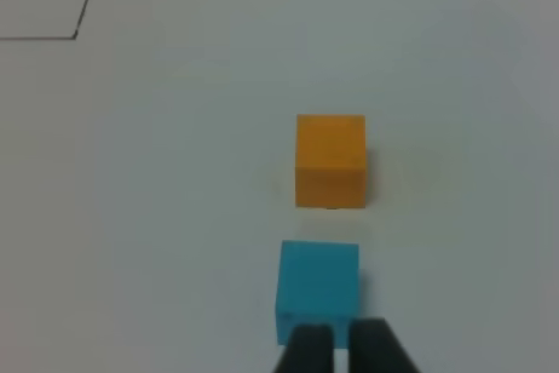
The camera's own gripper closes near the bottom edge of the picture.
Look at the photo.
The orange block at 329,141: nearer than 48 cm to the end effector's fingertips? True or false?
true
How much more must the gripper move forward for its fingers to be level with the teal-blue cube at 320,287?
The teal-blue cube at 320,287 is 21.9 cm ahead.
